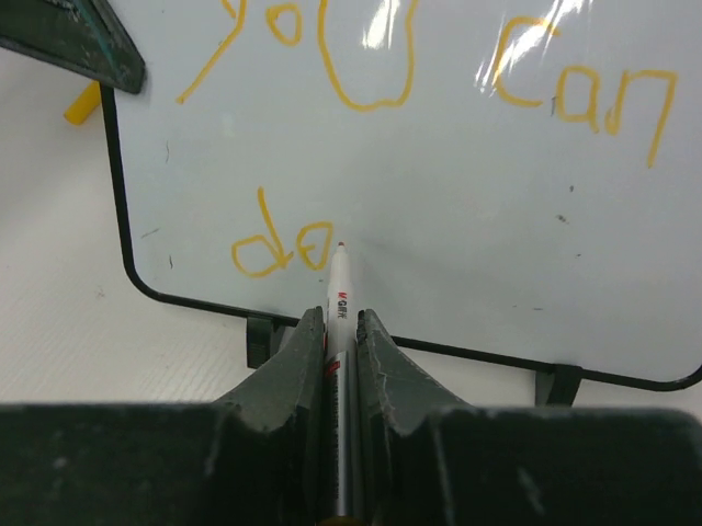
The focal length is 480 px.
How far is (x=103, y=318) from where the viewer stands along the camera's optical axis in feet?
0.89

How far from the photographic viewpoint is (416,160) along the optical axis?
20.9 cm

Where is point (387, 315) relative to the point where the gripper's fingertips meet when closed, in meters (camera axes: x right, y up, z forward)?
(0.022, -0.010, 0.098)

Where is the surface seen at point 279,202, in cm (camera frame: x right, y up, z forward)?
(-3.5, 2.9, 22.8)

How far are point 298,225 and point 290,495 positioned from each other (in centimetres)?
17.8

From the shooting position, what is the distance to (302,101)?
204 millimetres

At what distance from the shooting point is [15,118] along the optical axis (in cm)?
32.8

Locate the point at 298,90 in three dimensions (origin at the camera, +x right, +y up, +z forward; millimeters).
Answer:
(-22, 74, 202)

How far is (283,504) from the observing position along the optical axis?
61 mm

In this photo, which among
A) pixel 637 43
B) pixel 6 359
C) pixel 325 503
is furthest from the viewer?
pixel 6 359

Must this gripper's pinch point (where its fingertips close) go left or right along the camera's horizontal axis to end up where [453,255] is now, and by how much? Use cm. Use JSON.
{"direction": "right", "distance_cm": 5.2}

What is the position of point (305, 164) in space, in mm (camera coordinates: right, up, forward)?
(-21, 45, 217)

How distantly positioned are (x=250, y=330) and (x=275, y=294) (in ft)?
0.07

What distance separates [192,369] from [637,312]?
231 millimetres

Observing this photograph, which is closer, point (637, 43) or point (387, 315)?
point (637, 43)

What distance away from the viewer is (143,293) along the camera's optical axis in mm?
262

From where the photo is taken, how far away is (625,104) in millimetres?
186

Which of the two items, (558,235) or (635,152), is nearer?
(635,152)

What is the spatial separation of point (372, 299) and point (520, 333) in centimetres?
7.7

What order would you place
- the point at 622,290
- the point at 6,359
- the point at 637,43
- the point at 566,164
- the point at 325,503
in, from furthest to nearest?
1. the point at 6,359
2. the point at 622,290
3. the point at 566,164
4. the point at 637,43
5. the point at 325,503

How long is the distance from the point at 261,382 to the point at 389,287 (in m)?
0.16

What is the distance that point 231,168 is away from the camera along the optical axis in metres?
0.22

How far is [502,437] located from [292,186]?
0.20m

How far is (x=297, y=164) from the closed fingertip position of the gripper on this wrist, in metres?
0.10

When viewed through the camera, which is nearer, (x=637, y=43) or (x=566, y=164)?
(x=637, y=43)

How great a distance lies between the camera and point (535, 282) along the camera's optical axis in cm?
22.7

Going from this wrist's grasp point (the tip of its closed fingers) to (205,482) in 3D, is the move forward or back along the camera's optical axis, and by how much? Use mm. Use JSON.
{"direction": "back", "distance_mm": 113}
